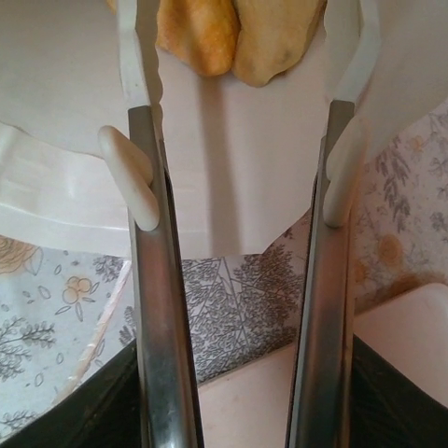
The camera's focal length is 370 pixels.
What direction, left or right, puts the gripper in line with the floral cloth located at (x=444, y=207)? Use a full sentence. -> To reach the floral cloth located at (x=444, y=207), the hand has to go right.
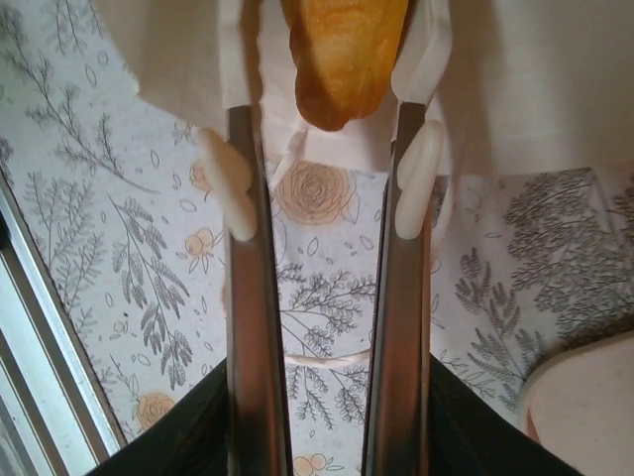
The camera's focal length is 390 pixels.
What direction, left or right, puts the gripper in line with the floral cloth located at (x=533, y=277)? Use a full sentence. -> To reach the floral cloth located at (x=533, y=277), the hand has to go right.
